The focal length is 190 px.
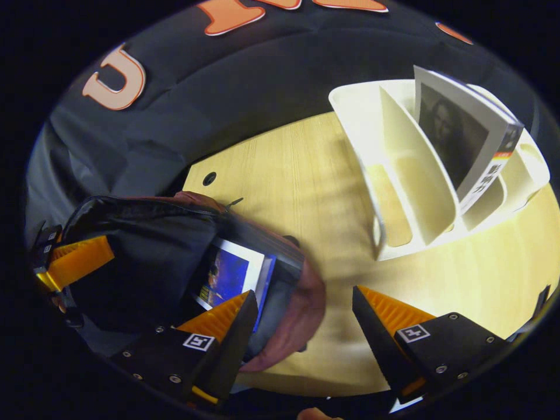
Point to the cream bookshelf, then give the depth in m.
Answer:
(388,146), 0.289 m

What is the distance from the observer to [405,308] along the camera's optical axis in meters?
0.083

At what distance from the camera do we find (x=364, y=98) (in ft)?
0.693

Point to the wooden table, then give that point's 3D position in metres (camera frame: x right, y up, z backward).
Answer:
(294,169), at (0.032, 0.103, -0.412)

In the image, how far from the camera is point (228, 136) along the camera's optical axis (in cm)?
51.8

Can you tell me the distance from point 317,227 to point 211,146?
1.518 ft

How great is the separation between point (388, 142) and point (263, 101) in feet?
1.014

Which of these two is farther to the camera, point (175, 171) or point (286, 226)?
point (175, 171)

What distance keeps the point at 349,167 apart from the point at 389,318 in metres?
0.333

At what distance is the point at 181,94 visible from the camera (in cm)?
32.6

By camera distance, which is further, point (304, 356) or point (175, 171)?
point (175, 171)

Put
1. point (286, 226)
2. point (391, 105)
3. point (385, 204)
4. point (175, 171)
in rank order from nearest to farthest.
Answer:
point (391, 105) → point (385, 204) → point (286, 226) → point (175, 171)

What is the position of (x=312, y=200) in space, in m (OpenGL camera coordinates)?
(0.062, 0.021, -0.353)

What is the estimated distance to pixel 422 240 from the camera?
22.7 cm

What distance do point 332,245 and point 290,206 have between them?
0.121m

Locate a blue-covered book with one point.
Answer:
[230, 277]

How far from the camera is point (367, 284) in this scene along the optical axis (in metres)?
0.243

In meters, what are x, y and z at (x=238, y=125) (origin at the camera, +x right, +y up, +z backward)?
(-0.119, 0.269, -0.472)

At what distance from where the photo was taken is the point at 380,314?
8.5cm

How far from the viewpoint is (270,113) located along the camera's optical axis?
0.434m
